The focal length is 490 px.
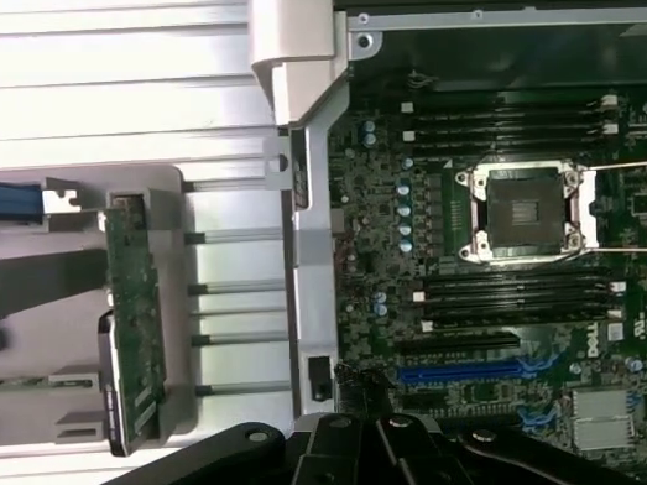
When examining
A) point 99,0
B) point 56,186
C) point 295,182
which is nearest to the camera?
point 295,182

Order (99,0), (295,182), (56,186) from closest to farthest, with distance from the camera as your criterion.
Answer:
1. (295,182)
2. (56,186)
3. (99,0)

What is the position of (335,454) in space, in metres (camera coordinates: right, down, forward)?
(0.002, 0.040, 0.093)

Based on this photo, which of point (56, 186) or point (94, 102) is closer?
point (56, 186)

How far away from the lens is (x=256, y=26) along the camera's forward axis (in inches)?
8.34

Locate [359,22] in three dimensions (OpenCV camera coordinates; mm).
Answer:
(16, -95, 208)

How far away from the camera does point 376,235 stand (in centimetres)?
36.1

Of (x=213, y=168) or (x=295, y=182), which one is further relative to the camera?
(x=213, y=168)

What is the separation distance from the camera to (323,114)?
22.3cm

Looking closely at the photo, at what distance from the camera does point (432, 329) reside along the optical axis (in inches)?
13.63

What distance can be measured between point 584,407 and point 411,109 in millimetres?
257

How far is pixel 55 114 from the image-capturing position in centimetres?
37.3

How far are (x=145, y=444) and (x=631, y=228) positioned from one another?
0.386m

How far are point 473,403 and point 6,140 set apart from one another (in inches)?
16.06

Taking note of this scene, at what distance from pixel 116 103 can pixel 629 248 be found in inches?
15.88

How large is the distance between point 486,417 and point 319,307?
224 mm

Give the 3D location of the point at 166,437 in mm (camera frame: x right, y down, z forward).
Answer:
(-110, 137, 346)

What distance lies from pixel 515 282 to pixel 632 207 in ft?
0.351

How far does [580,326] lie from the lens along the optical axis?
36.2cm

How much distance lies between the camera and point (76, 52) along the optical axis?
1.215ft

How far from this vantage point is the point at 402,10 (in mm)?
208

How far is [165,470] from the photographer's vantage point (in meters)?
0.088

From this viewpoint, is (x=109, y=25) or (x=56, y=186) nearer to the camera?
(x=56, y=186)
